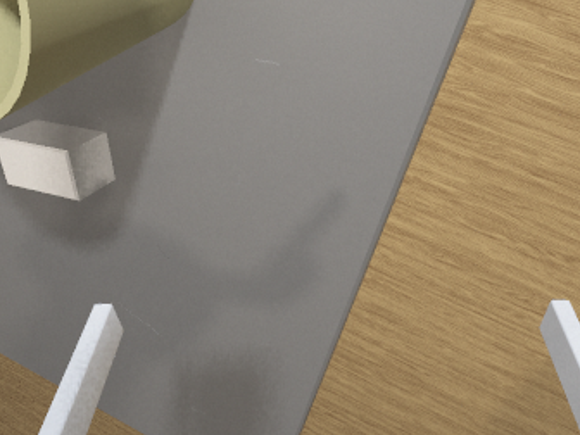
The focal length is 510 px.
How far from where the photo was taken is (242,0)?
211mm

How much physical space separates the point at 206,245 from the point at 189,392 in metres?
0.133

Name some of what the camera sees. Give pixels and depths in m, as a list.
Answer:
- block (56, 159): 0.259 m

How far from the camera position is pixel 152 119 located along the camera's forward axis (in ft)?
0.855

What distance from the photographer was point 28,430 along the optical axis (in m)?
2.286

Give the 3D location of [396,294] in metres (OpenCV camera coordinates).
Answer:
(0.242, 0.173, 1.149)

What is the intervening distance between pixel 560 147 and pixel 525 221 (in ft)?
0.520

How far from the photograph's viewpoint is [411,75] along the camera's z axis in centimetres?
19.7

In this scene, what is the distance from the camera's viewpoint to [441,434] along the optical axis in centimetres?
130.4

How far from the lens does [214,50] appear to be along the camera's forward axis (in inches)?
8.95

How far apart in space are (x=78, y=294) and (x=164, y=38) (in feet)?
0.671

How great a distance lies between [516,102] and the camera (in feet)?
2.786

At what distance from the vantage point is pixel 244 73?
227 millimetres

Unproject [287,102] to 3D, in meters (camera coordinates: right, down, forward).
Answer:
(-0.001, -0.051, 0.225)
